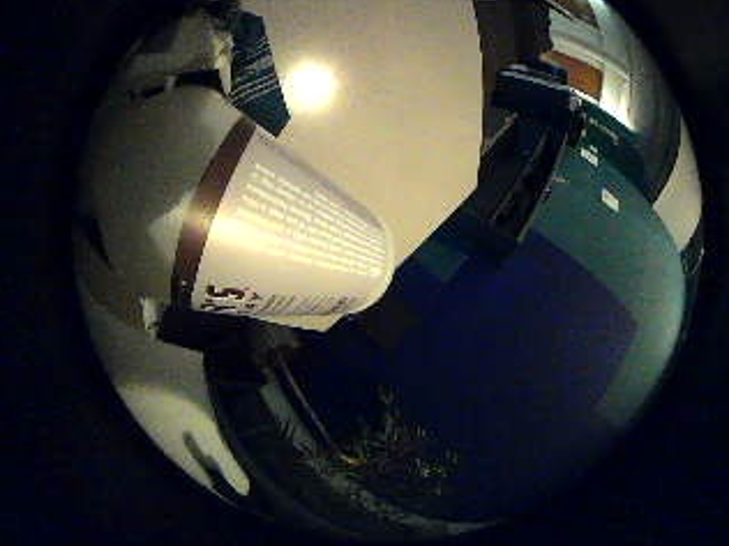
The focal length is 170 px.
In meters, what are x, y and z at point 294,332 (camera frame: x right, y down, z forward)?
(-0.668, 0.586, 1.624)

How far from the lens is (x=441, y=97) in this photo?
0.721 feet

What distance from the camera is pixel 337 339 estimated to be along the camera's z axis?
69.74 inches

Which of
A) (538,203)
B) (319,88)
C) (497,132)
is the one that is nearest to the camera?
(319,88)

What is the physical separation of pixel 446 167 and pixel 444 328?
1.245 meters

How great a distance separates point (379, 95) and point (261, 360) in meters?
1.995

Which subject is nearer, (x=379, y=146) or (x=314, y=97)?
(x=314, y=97)

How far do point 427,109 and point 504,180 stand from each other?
158.4cm

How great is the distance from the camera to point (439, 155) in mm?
344

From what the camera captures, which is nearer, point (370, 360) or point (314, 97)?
point (314, 97)

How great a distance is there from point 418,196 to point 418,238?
17.4 cm

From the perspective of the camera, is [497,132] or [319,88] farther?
[497,132]

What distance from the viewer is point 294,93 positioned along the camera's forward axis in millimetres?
133

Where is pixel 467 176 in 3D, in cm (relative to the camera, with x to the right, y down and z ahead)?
(36.4, -33.2, 48.4)

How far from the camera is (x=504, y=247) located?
89.7 cm

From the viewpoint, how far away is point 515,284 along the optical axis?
107.4cm

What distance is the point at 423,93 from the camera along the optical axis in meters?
0.200

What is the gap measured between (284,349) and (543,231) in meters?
2.634

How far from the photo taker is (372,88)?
16.6cm

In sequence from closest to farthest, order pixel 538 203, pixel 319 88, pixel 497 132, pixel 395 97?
pixel 319 88, pixel 395 97, pixel 538 203, pixel 497 132

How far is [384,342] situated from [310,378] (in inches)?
40.67

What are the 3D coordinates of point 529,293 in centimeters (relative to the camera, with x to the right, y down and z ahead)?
(124.3, 24.4, 99.8)

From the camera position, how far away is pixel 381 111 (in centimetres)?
20.3
